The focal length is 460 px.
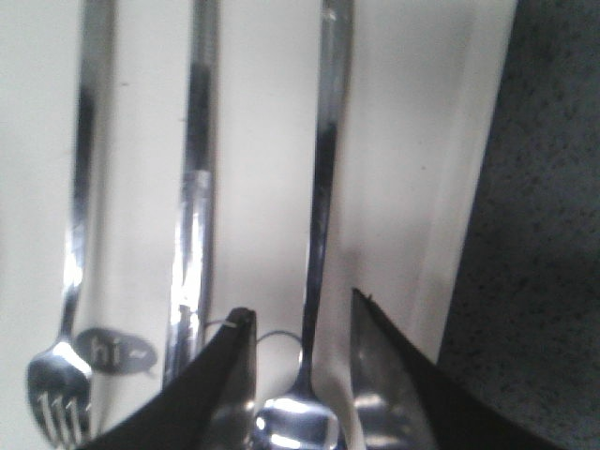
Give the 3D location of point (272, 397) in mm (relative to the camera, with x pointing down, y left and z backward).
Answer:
(67, 9, -170)

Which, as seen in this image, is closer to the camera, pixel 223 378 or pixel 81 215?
pixel 223 378

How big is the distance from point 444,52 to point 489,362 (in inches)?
4.20

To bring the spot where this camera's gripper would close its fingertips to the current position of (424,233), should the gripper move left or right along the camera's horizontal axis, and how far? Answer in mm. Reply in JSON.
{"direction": "right", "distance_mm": 41}

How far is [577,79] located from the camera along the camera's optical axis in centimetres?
15.1

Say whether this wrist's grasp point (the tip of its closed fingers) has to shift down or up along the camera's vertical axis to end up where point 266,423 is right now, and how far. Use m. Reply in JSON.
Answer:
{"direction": "down", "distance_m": 0.044}

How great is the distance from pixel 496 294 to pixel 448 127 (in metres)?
0.060

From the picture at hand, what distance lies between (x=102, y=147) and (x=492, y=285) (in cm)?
14.6

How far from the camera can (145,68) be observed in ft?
0.532

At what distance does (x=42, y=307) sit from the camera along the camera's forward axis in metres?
0.174

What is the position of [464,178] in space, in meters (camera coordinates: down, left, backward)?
(-0.012, -0.056, -0.154)

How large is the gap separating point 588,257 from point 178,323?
14.4cm

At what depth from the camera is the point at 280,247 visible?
164mm

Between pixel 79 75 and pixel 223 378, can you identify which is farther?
pixel 79 75

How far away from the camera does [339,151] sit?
15.9 cm

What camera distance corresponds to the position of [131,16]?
0.526 ft

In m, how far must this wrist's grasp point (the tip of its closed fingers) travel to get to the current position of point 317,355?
0.054

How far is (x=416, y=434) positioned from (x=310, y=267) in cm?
10.0

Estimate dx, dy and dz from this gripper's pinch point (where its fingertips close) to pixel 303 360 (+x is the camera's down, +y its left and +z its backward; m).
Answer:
(0.020, 0.001, -0.049)

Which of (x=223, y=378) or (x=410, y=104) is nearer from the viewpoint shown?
(x=223, y=378)

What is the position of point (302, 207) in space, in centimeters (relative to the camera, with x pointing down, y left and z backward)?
(-0.2, -0.2, -16.2)

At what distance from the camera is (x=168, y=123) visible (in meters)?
0.164

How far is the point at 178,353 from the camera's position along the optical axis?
6.72 inches

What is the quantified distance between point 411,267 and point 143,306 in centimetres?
9.8

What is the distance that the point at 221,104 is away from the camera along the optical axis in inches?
6.35
